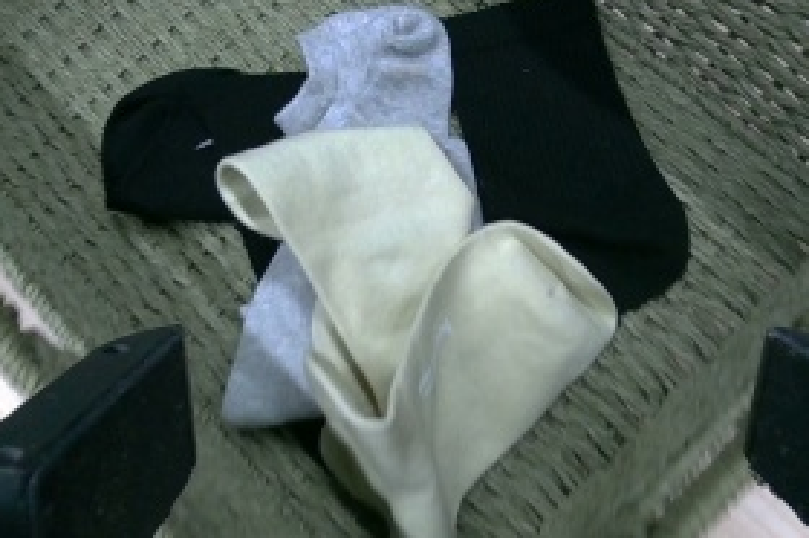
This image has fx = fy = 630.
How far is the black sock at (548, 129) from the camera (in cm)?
28.1
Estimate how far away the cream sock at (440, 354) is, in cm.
24.4
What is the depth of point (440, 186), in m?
0.248
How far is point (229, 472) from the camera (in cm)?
22.8
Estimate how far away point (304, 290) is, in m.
0.243
